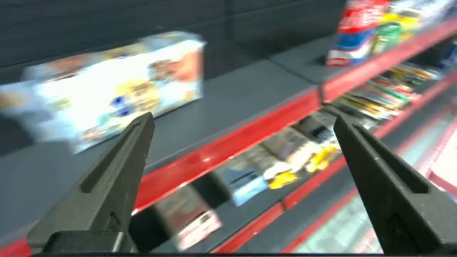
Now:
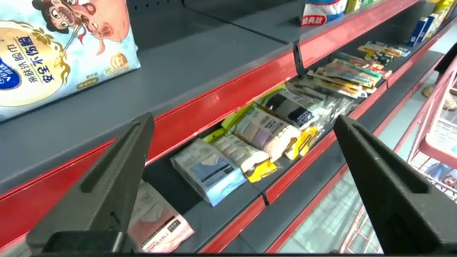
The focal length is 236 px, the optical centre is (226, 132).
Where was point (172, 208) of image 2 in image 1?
[205, 204]
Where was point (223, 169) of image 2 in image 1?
[248, 175]
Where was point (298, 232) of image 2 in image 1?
[310, 239]
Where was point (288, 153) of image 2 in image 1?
[307, 166]
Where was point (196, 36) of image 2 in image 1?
[240, 70]
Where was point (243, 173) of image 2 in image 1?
[265, 180]
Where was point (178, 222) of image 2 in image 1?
[208, 216]
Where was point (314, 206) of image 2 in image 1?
[329, 217]
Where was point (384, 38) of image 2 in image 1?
[416, 59]
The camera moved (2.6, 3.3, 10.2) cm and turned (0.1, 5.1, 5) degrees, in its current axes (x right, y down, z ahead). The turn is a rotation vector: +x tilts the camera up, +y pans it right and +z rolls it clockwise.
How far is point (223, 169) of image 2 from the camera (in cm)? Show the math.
Match in image 1: (248, 175)
Lens distortion: small
Without the rotation = (248, 175) rotated by (-0.1, -5.1, -5) degrees = (231, 174)
Shift in x = 231 - 223 = 8 px, too small to triangulate
Depth by eye ≈ 65.9 cm
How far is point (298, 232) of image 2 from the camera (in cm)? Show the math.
Match in image 1: (310, 239)
Lens distortion: small
Without the rotation = (310, 239) rotated by (-0.1, -5.1, -5) degrees = (296, 230)
Shift in x = 296 - 298 = -2 px, too small to triangulate
Depth by eye ≈ 107.1 cm
